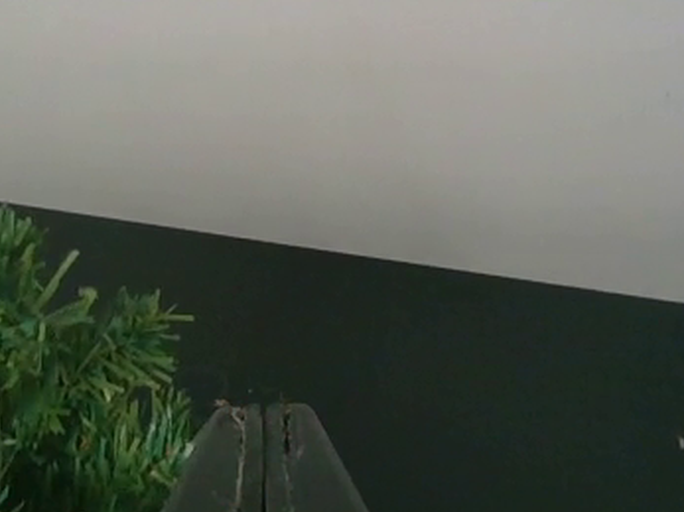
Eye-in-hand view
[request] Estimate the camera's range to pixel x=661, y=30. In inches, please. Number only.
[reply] 21.0
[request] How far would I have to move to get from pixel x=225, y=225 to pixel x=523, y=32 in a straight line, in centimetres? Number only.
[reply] 35.3
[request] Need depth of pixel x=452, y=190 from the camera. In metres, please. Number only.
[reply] 0.668
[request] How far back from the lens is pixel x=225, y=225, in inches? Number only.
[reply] 30.6
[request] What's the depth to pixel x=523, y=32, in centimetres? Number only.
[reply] 56.1
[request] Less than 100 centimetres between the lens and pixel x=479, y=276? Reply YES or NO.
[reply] YES
